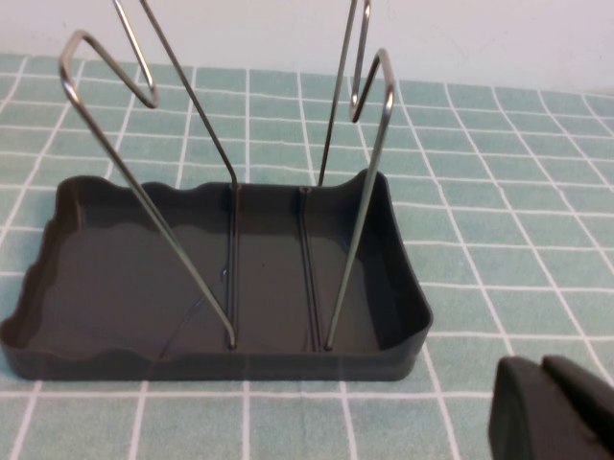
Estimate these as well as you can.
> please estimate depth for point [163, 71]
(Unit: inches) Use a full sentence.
The camera is separated from point [163, 71] by 26.2 inches.
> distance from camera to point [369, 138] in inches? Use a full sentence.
In camera coordinates, point [369, 138] has a depth of 24.4 inches.
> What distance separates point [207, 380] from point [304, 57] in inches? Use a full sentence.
The 3D distance between point [207, 380] and point [304, 57] comes to 17.7 inches.
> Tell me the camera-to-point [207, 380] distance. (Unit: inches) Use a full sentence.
The camera is separated from point [207, 380] by 14.6 inches.
